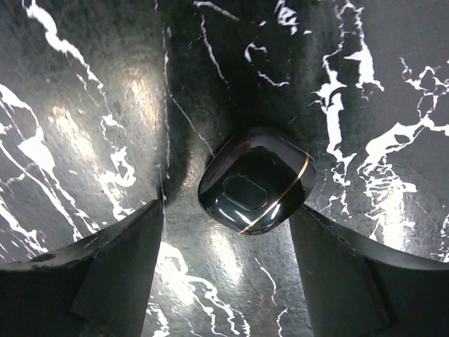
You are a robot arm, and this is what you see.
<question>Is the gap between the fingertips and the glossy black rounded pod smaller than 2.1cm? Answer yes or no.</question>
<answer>no</answer>
